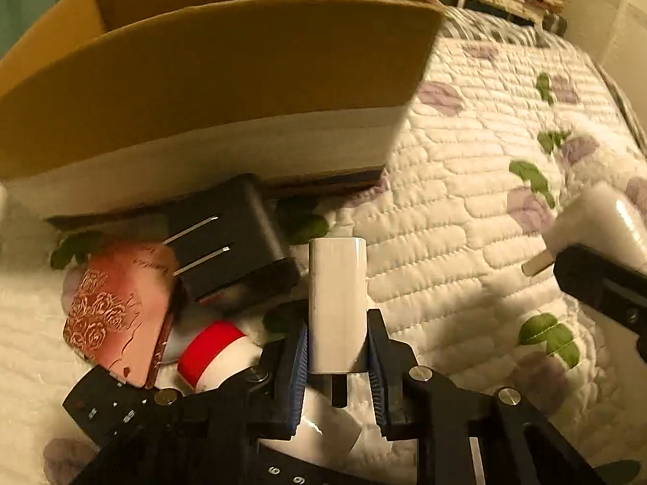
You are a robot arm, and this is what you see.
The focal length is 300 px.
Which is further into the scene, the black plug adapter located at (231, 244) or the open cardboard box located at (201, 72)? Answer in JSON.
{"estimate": "black plug adapter"}

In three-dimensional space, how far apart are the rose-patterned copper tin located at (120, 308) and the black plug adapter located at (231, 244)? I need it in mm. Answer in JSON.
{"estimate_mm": 68}

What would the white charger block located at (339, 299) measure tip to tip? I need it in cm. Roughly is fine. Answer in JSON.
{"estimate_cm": 5}

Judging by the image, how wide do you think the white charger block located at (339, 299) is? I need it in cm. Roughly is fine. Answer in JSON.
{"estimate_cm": 2}

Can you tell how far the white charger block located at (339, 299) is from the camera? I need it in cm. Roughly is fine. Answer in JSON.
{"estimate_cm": 11}

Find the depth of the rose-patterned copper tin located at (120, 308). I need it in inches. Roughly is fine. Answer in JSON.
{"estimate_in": 4}

